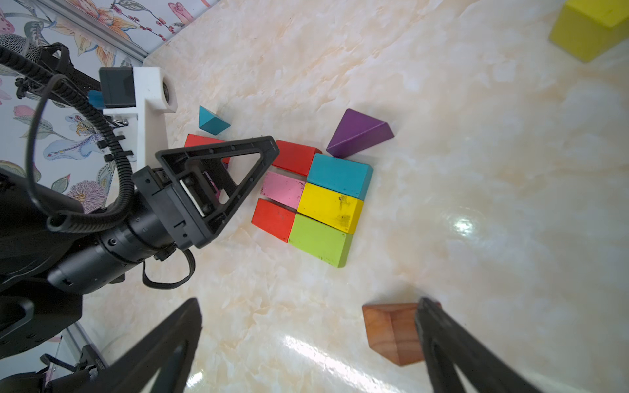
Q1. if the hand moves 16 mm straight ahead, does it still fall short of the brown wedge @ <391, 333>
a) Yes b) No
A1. a

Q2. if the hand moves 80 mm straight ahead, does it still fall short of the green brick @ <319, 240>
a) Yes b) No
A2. a

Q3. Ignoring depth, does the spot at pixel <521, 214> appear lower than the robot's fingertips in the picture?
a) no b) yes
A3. a

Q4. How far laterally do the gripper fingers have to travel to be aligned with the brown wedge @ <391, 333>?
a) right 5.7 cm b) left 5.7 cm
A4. a

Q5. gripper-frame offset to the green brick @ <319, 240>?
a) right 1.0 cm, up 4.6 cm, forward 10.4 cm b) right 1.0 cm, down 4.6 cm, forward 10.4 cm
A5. b

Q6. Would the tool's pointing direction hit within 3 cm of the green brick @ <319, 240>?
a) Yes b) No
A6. b

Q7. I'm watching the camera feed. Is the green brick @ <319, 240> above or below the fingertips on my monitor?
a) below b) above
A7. b

